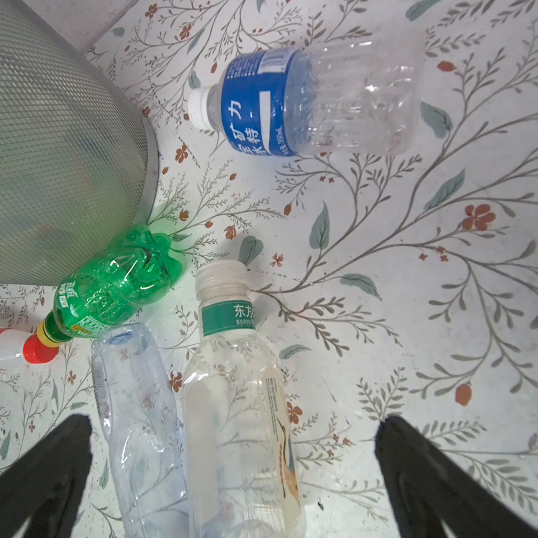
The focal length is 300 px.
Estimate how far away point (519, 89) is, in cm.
17.7
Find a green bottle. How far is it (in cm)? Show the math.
Location: (130, 277)
Endpoints: (87, 262), (126, 320)
Apparent size = sqrt((126 - 87)^2 + (320 - 262)^2) = 70 px
Real size ≈ 5.7 cm
Distance = focal length * real size / apparent size = 300 * 5.7 / 70 = 24.4 cm
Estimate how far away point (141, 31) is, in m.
0.366
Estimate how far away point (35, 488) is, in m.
0.071
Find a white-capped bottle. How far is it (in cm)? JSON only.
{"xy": [240, 469], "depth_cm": 16.8}
